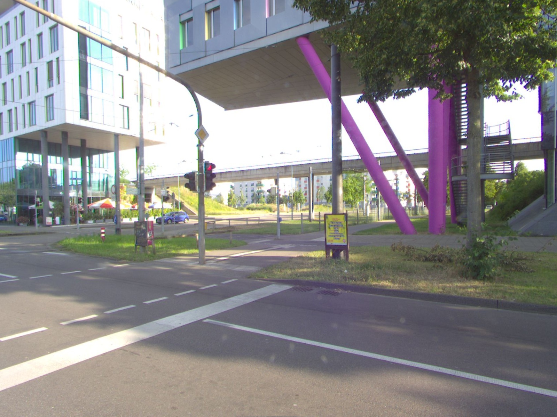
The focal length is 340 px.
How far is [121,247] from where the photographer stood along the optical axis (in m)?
14.0

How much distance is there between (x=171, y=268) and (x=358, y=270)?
5161 millimetres

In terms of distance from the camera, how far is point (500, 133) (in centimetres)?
2572

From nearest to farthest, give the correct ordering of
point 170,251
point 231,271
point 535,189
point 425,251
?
point 231,271 < point 425,251 < point 170,251 < point 535,189

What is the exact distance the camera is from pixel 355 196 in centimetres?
5970

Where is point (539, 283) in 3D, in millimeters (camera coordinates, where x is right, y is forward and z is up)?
(5276, 6933, -1464)

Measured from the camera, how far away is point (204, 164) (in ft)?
33.0

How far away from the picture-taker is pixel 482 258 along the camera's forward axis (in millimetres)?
7337

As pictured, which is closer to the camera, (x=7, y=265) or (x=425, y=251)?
(x=7, y=265)

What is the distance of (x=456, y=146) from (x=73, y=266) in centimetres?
2585

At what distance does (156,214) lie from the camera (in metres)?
50.1

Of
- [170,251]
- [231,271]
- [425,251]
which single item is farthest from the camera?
[170,251]

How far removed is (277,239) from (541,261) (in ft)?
36.9

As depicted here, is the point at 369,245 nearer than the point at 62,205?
Yes

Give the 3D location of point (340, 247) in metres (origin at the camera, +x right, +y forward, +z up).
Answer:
(1.79, 9.86, -1.10)

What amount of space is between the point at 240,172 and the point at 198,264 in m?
41.7

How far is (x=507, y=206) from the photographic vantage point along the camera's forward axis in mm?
29911

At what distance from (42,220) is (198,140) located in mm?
38940

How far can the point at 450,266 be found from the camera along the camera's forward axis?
28.0ft

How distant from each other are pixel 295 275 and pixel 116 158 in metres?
18.3

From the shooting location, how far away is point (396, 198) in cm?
1889

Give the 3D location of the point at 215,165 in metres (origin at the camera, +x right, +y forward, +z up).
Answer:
(-1.87, 10.15, 1.22)

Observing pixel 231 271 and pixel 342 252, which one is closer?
pixel 231 271
